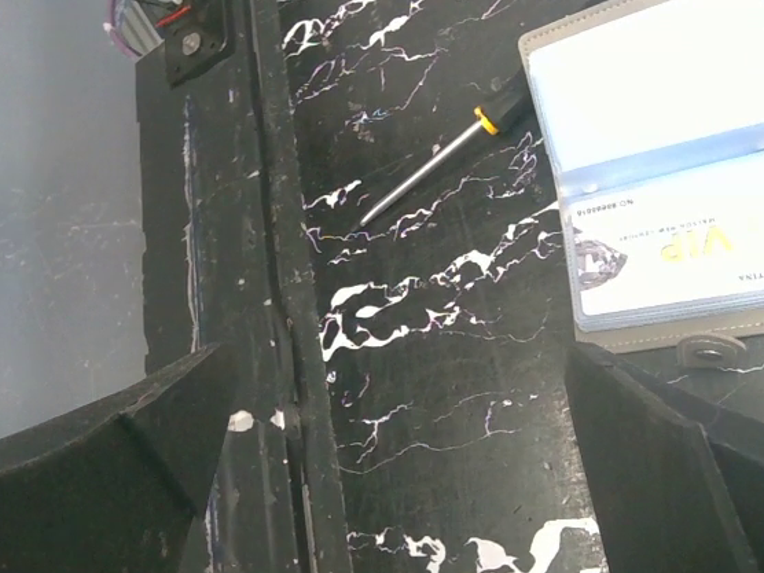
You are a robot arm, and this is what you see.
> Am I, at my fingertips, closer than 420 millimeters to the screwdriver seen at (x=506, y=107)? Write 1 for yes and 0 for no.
1
